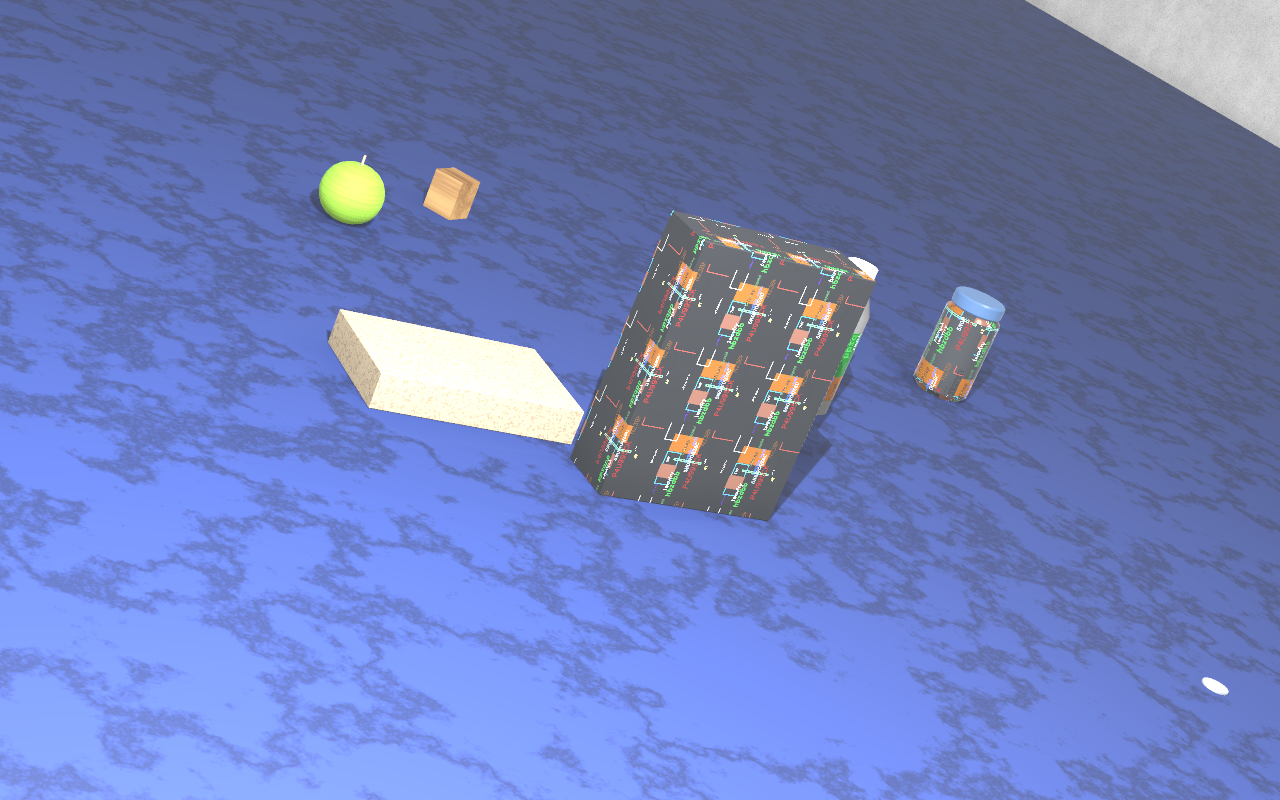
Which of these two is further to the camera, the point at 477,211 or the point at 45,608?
the point at 477,211

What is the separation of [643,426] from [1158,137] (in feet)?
11.222

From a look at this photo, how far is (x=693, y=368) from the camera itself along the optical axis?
160.1cm

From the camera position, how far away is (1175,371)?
2.735 metres

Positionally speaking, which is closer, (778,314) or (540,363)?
(778,314)

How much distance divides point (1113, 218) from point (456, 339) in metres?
2.115

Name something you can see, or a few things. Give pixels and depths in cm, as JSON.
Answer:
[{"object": "box", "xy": [453, 378], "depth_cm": 163.8}]

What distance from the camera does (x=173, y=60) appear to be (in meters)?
2.264

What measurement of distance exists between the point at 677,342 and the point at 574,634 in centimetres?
28.5

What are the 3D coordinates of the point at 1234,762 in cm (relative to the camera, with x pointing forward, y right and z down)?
(162.1, 45.4, 27.7)

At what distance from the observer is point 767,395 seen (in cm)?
164.3

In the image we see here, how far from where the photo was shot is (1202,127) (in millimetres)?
5256

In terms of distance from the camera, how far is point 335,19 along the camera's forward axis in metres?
2.727

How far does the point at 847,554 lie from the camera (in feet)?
5.599

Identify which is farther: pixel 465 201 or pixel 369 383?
pixel 465 201

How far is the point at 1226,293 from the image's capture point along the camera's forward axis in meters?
3.364

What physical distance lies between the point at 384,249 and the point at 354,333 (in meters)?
0.323

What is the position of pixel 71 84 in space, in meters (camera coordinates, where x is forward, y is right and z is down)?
(2.051, -0.550, -0.305)
